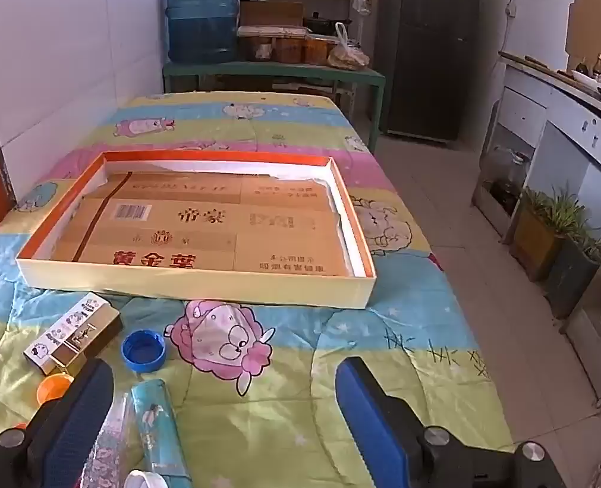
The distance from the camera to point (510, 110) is 133 centimeters.
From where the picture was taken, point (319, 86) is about 203 centimeters away.
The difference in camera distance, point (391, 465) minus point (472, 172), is -198 centimeters.
